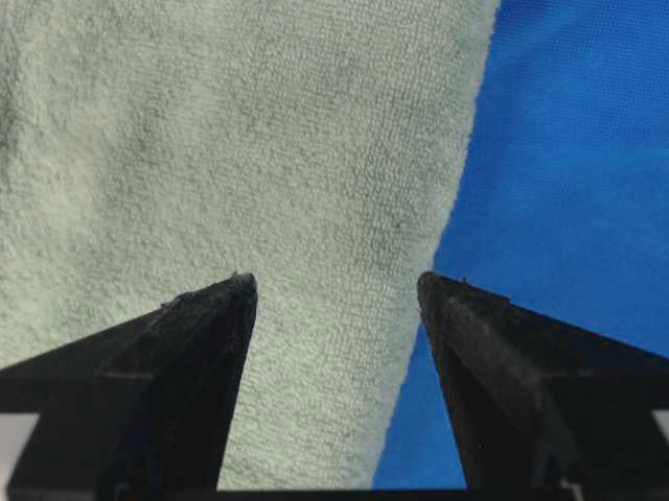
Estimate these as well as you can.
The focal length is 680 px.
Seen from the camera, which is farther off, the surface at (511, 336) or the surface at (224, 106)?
the surface at (224, 106)
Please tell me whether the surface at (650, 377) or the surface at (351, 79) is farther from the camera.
the surface at (351, 79)
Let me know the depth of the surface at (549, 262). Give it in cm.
27.5cm
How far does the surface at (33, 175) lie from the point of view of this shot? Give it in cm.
24.8cm
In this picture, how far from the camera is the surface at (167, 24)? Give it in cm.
24.3cm
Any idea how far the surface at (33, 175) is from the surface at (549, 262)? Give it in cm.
20.1cm
